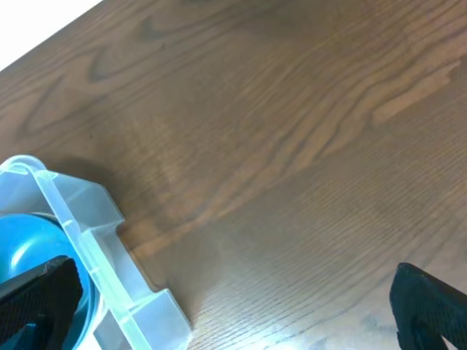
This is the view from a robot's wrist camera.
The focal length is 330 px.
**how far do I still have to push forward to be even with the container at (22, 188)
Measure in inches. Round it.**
approx. 9 in

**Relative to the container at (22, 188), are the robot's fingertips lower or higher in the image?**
lower

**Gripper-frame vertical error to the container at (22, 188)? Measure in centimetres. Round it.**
down by 10 cm

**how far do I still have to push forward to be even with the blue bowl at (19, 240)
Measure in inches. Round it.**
approx. 10 in

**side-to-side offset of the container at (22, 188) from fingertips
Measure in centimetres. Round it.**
left by 23 cm

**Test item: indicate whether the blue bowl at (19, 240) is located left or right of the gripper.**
left

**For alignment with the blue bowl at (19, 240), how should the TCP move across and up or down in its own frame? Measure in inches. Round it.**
left by 10 in, then down by 7 in

